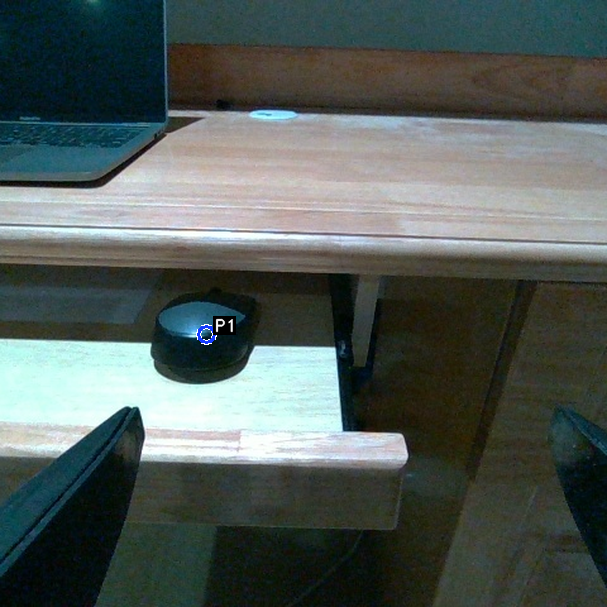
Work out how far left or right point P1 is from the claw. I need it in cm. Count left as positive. 6.0
